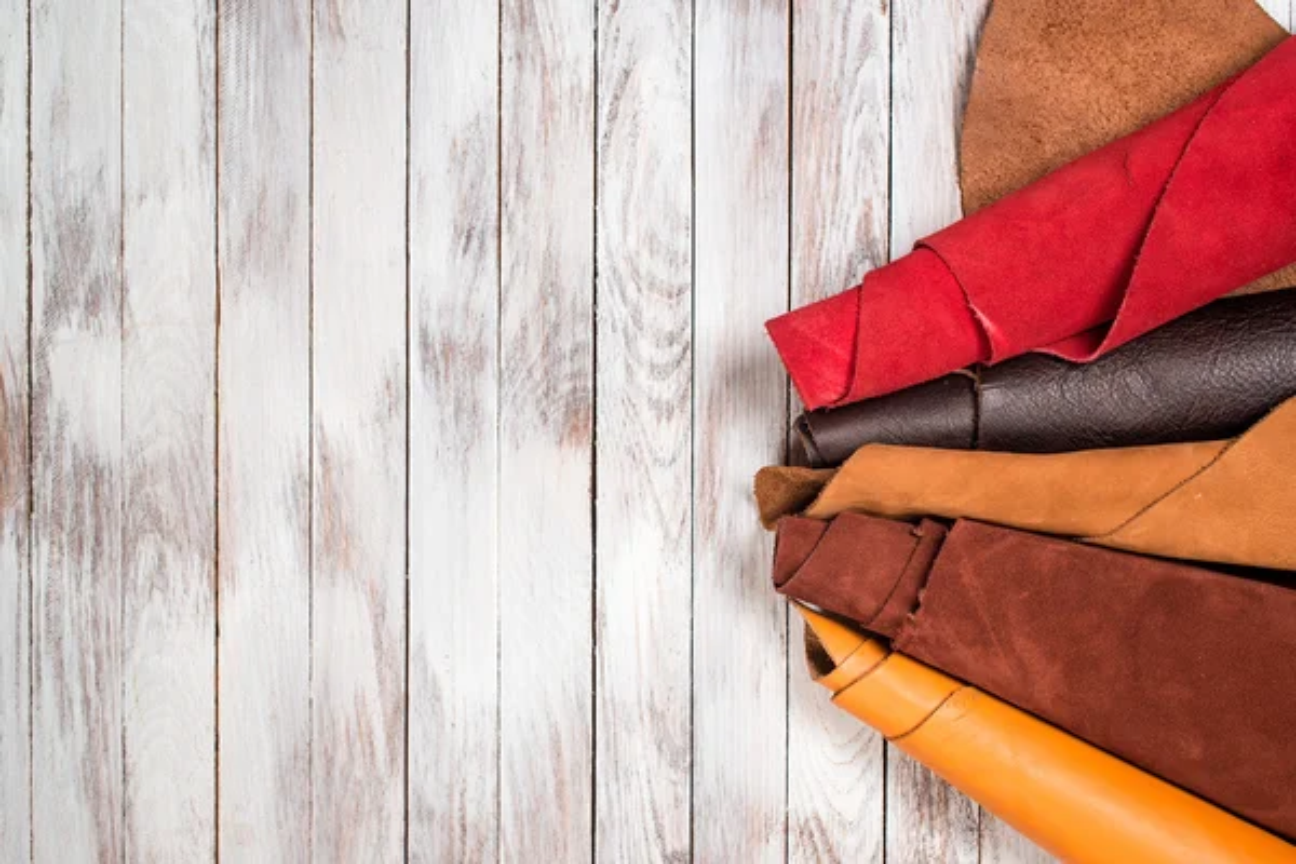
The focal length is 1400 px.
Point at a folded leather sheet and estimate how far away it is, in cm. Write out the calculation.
Location: (1076, 491)
Edge pixels: (757, 487), (1292, 500)
Apparent size = sqrt((1292 - 757)**2 + (500 - 487)**2) = 535 px
True size ~ 35.2 cm
Distance = focal length * true size / apparent size = 1400 * 35.2 / 535 = 92.1 cm
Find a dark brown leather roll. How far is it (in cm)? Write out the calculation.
Location: (1081, 640)
Edge pixels: (778, 528), (1288, 722)
Apparent size = sqrt((1288 - 778)**2 + (722 - 528)**2) = 546 px
True size ~ 35.8 cm
Distance = focal length * true size / apparent size = 1400 * 35.8 / 546 = 91.8 cm
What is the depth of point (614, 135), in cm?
116.2
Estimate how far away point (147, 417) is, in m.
1.235
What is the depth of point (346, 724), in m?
1.209
